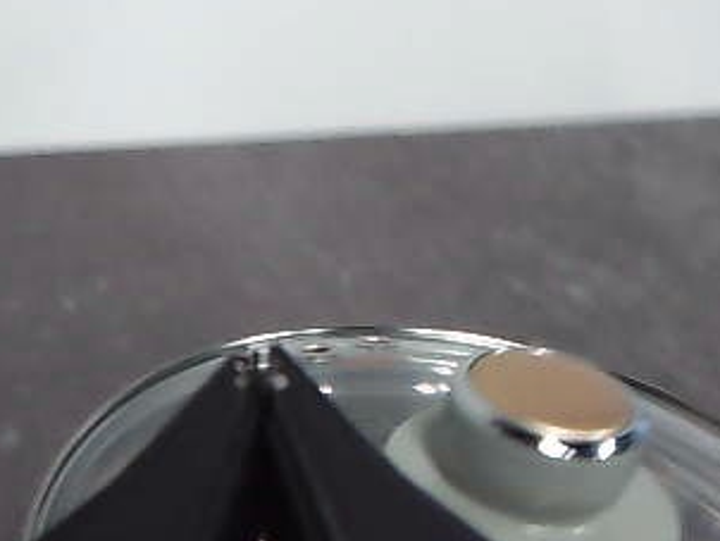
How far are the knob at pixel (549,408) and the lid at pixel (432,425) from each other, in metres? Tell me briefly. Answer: Looks like 0.029 m.
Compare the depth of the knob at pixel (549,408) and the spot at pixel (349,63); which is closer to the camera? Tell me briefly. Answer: The knob at pixel (549,408).
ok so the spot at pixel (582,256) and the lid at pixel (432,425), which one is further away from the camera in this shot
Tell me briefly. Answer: the spot at pixel (582,256)
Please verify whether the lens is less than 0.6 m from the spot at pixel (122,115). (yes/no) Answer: No.
